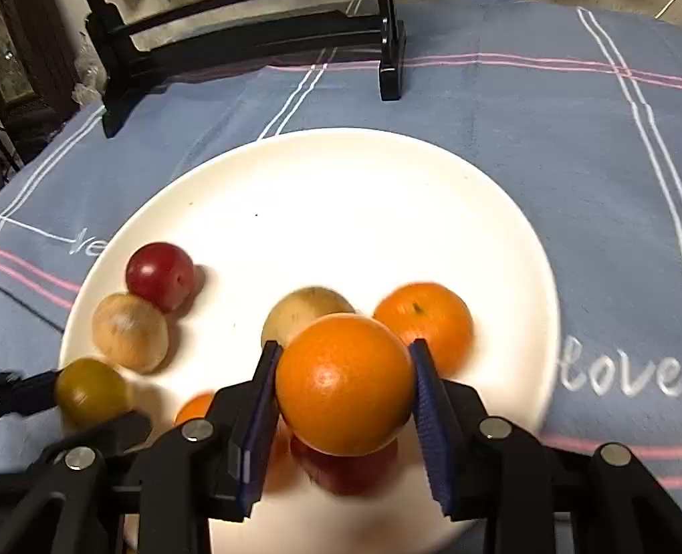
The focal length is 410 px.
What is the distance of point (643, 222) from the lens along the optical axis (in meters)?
0.192

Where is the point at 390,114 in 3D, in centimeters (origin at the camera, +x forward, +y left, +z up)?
(32.0, -4.1, 13.4)

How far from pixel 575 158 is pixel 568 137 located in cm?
2.2

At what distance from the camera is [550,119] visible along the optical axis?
0.854 feet

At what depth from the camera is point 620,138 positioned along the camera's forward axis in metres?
0.233

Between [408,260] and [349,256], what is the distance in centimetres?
3.3

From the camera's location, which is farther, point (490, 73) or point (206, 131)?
point (206, 131)

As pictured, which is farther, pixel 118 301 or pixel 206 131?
pixel 206 131

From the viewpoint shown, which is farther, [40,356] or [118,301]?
[40,356]

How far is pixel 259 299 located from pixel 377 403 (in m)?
0.140

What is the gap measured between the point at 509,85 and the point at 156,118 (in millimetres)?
361

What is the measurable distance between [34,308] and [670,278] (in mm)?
433

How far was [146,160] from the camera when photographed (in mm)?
343

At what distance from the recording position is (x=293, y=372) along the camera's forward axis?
0.099 m

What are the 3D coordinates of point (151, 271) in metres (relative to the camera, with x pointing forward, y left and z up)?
(0.203, 0.101, 0.002)

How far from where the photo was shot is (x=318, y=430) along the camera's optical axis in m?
0.095

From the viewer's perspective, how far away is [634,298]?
0.171 m

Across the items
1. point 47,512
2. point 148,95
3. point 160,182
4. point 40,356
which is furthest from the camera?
point 148,95

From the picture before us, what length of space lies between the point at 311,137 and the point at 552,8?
380 mm

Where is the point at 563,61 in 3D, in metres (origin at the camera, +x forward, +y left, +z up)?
(0.301, -0.206, 0.195)

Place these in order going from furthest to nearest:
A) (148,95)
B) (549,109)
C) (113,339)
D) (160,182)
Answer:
(148,95)
(160,182)
(549,109)
(113,339)

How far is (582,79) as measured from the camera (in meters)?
0.279

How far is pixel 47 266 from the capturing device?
289 mm
